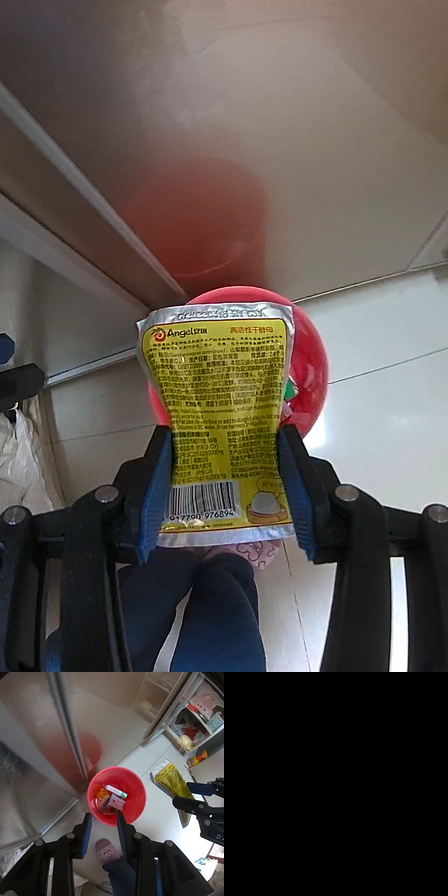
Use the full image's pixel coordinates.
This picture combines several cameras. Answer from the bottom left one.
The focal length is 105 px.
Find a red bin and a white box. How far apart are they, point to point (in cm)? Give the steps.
Red bin: at (134, 782), depth ≈ 40.0 cm
White box: at (115, 791), depth ≈ 48.4 cm
Gap in the image plane ≈ 7.5 cm
Depth gap = 48.4 - 40.0 = 8.4 cm
Distance = sqrt(gap in the image plane^2 + depth gap^2) = sqrt(7.5^2 + 8.4^2) = 11.3 cm
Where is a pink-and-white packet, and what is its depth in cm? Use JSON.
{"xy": [116, 804], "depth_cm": 50.0}
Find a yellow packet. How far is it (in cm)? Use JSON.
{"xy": [172, 782], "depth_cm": 11.9}
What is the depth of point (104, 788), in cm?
50.8
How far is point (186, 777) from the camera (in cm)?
66.3
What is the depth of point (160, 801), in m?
0.604
